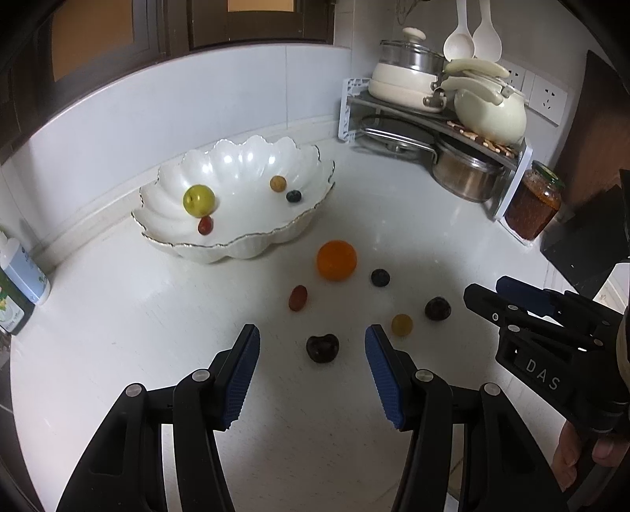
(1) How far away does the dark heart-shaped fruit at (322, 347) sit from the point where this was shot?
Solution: Roughly 20.3 centimeters from the viewpoint.
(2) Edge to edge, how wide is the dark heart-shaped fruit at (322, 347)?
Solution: Looks like 2.9 centimeters.
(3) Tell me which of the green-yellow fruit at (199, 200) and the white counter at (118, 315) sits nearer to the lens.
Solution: Going with the white counter.
